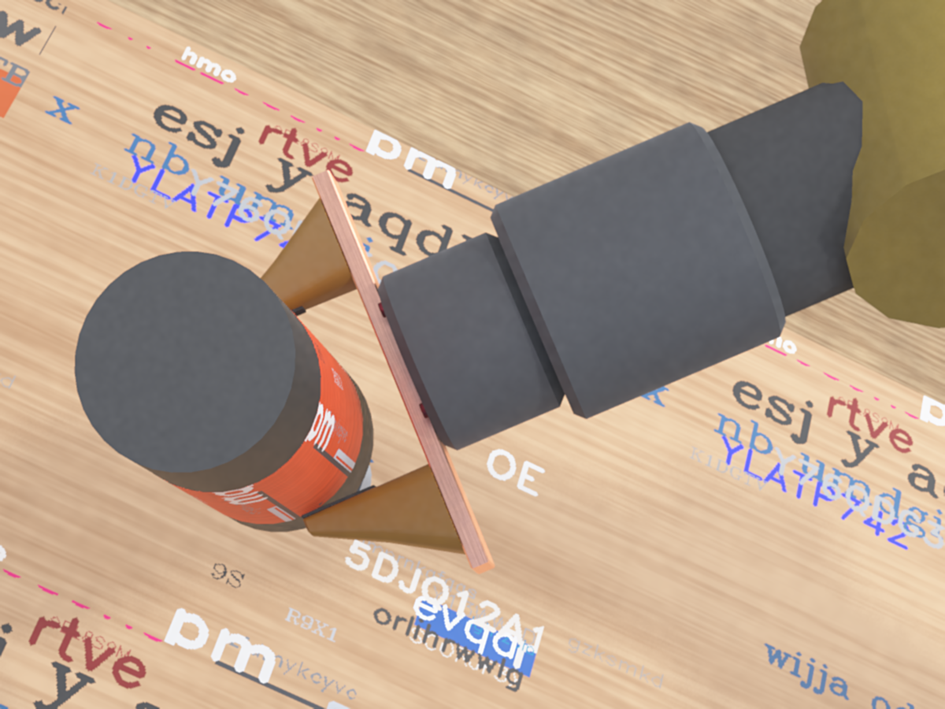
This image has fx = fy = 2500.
From the viewpoint of this photo, the surface at (610, 411) is 119.9 cm away.
In camera coordinates, the surface at (813, 115) has a depth of 75.1 cm.
From where the picture was taken, the bottle at pixel (222, 391) is about 66.3 cm away.
Taking the surface at (524, 419) as the reference, the surface at (67, 261) is farther away by 35.7 cm.
Measured from the camera, the surface at (668, 273) is 73.9 cm away.
